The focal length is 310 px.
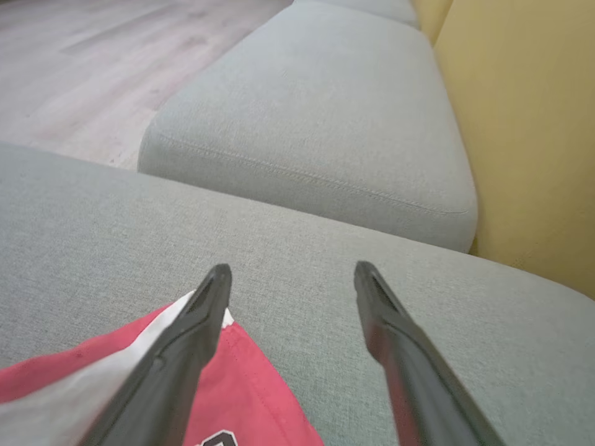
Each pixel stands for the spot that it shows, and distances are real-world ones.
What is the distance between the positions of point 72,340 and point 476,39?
3.446 ft

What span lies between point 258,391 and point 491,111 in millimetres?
696

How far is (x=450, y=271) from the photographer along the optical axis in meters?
0.308

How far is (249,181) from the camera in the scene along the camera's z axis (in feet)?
1.527

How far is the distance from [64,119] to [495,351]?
133.2 centimetres

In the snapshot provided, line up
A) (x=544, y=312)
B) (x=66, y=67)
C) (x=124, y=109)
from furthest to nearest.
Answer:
(x=66, y=67), (x=124, y=109), (x=544, y=312)

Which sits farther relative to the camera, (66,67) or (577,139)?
(66,67)

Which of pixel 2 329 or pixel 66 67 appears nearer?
pixel 2 329

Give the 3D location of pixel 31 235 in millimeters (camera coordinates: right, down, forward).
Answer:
(-226, 10, 247)

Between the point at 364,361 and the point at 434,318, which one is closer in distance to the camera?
the point at 364,361

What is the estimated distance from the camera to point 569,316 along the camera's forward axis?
29.8 cm

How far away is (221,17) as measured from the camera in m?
2.094

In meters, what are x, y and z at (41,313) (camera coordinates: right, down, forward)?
(-0.181, 0.063, 0.202)

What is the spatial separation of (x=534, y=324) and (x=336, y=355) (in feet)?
0.658

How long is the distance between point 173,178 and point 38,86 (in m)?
1.162

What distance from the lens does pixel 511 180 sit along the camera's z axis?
508 mm

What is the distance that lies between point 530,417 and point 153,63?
173.8cm

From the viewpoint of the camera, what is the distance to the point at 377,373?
215 mm

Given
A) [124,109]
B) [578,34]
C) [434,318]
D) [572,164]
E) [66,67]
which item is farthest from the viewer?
[66,67]

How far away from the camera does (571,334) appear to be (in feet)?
0.920

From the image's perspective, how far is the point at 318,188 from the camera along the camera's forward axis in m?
0.459

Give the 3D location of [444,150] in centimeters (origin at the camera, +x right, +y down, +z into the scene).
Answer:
(25.9, -12.7, 55.4)

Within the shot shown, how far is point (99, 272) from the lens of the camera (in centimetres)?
23.2
